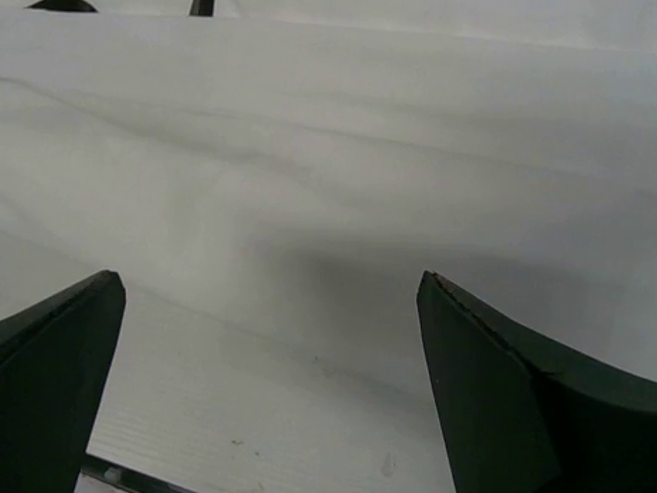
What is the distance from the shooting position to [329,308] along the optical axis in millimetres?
236

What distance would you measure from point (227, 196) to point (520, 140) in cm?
11.6

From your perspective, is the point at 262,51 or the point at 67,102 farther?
the point at 67,102

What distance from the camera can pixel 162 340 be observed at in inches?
10.73

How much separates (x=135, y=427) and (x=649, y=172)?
10.66 inches

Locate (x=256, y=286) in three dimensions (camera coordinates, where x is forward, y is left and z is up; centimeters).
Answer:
(24.3, 3.2, -1.8)

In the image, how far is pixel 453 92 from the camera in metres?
0.190

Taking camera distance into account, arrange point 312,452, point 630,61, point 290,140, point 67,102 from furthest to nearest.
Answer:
point 312,452, point 67,102, point 290,140, point 630,61

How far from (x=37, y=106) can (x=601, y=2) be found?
0.230m

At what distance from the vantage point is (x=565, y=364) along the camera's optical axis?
3.50 inches

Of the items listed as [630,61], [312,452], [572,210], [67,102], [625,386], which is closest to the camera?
[625,386]

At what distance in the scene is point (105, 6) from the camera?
0.217 meters

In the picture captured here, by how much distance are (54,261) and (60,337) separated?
0.190 metres

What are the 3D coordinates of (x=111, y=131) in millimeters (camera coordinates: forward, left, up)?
(237, 96, 51)

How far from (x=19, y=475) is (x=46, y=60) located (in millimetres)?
201

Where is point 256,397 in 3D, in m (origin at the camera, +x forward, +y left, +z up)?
(0.267, 0.035, -0.072)

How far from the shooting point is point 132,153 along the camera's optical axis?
0.779ft

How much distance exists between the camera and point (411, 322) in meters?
0.227

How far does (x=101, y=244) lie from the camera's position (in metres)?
0.262

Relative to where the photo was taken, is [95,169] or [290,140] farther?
[95,169]

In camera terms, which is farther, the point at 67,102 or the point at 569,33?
the point at 67,102

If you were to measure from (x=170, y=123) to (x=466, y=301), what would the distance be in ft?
0.509

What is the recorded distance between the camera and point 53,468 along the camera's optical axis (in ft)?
0.346
